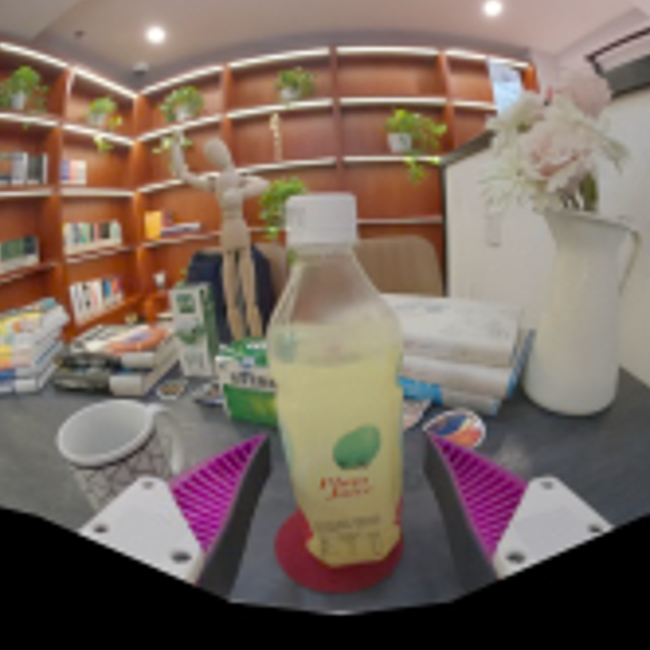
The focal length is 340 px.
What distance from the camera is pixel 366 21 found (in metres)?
1.616

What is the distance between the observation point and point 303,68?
200.4 centimetres

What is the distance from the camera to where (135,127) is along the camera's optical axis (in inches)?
80.46

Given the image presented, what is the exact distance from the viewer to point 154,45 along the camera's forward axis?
153.5 cm

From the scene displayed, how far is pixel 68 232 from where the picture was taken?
168.1 centimetres

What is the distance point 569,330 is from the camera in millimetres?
276

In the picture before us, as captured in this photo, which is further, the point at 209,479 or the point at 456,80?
the point at 456,80

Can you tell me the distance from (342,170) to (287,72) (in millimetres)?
834

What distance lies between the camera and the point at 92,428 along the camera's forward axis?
0.666 feet

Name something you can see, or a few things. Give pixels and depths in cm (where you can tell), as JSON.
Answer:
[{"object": "white patterned mug", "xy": [103, 448]}, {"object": "red coaster", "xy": [295, 561], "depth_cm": 18.6}, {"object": "clear plastic bottle", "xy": [338, 377]}, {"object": "grey table", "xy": [648, 456]}]

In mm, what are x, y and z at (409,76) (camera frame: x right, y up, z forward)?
(605, 1836, 1984)

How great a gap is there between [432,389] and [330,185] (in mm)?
2169

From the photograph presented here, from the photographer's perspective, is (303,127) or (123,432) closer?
(123,432)

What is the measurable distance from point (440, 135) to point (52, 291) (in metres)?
2.732

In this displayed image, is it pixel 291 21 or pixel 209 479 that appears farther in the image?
pixel 291 21

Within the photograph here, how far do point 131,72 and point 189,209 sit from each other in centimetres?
136.9

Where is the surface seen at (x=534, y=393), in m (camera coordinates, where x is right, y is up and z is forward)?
(0.229, -0.079, 0.321)

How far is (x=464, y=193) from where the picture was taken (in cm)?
98.4
